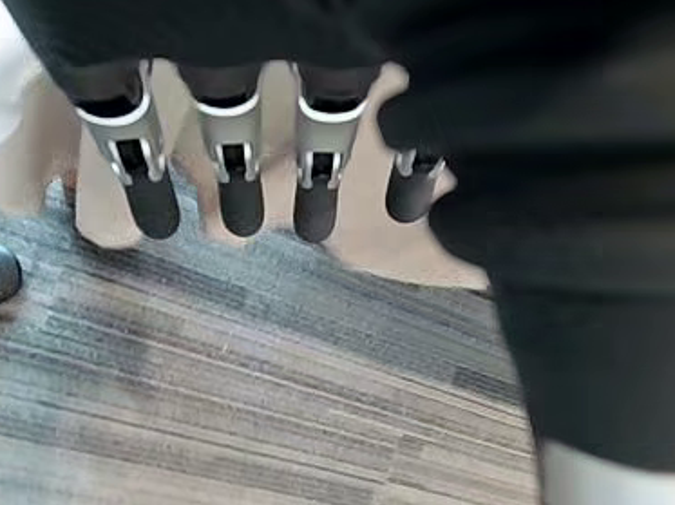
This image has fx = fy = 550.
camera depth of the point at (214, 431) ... 60 cm.
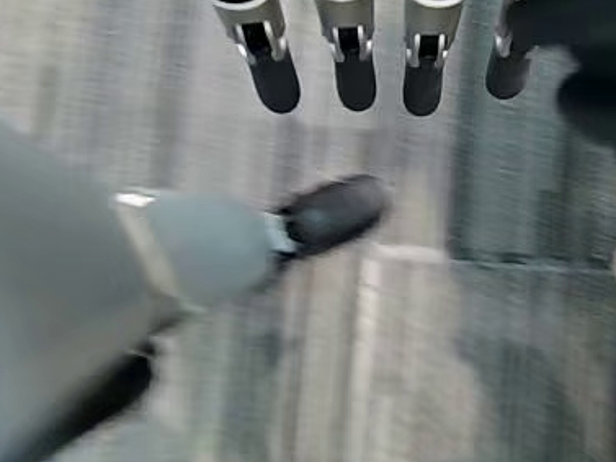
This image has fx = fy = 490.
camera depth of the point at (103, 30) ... 54 cm.
